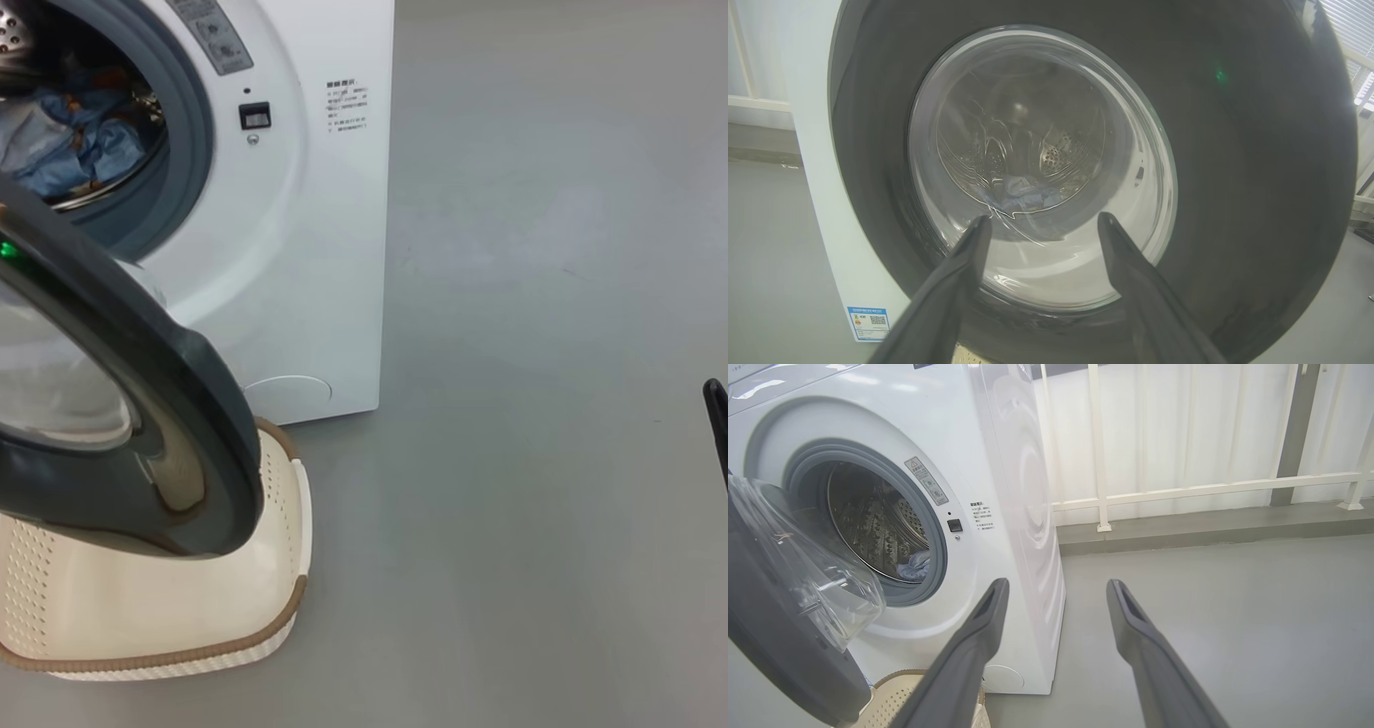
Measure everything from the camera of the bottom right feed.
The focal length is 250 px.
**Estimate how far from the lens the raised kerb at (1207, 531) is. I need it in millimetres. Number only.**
1134

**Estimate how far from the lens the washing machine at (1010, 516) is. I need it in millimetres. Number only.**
417

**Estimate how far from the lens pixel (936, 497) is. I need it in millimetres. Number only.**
407

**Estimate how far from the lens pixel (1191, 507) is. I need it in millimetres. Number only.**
1354

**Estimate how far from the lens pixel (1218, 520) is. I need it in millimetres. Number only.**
1221

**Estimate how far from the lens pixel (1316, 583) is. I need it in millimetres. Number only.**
800

